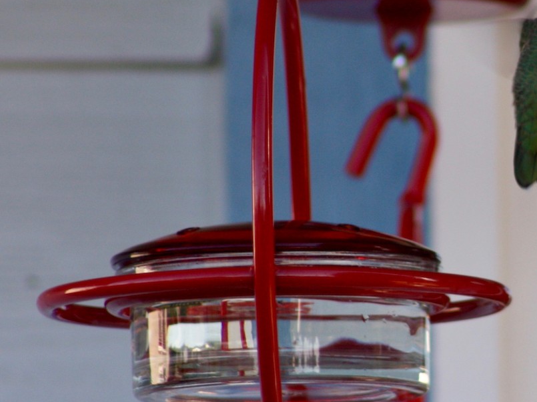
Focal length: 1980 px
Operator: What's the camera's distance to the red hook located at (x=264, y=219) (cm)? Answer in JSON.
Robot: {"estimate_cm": 62.0}
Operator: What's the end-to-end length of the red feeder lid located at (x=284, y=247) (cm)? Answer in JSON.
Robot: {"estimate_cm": 10.6}
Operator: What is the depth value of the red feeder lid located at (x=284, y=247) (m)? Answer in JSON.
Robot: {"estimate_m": 0.644}
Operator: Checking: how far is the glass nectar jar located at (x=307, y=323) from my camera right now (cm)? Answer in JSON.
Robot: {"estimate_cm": 66.7}
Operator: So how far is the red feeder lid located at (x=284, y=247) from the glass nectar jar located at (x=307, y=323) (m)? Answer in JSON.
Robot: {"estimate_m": 0.036}
